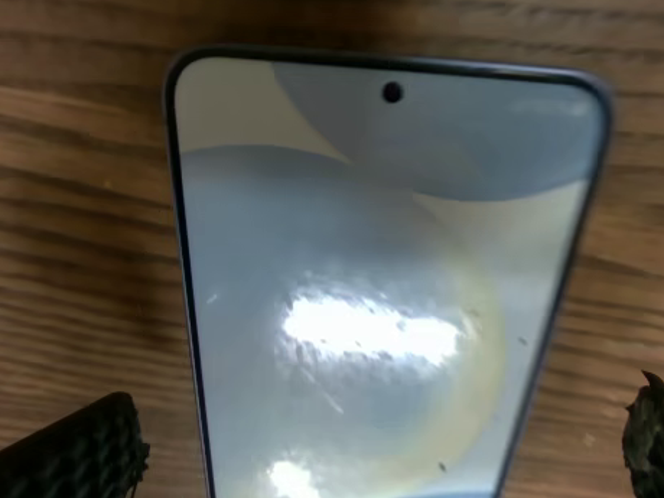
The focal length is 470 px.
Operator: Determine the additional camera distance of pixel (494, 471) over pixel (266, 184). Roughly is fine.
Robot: 3 cm
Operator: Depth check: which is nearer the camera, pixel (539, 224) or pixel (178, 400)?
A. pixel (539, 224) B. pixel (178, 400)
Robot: A. pixel (539, 224)
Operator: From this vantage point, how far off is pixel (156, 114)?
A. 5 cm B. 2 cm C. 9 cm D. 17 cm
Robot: C. 9 cm
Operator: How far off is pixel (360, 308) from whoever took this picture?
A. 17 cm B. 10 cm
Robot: B. 10 cm
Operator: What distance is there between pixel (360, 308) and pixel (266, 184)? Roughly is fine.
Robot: 3 cm
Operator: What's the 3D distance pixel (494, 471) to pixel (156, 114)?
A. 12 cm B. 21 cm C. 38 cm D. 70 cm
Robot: A. 12 cm
